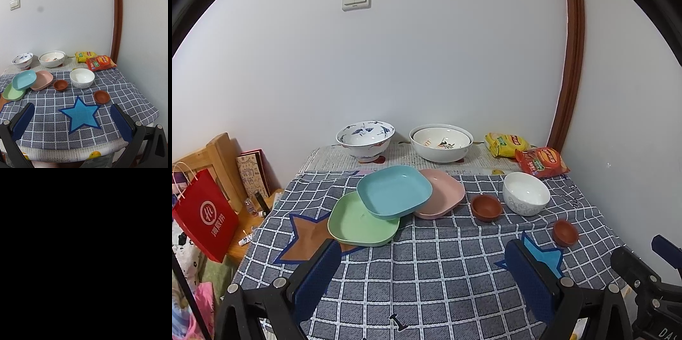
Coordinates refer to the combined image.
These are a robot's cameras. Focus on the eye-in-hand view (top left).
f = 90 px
What depth does the camera see the white bowl at pixel (82, 77) at? -> 18.6 inches
How wide do my fingers need to spread to hold the white bowl at pixel (82, 77)? -> 4.6 inches
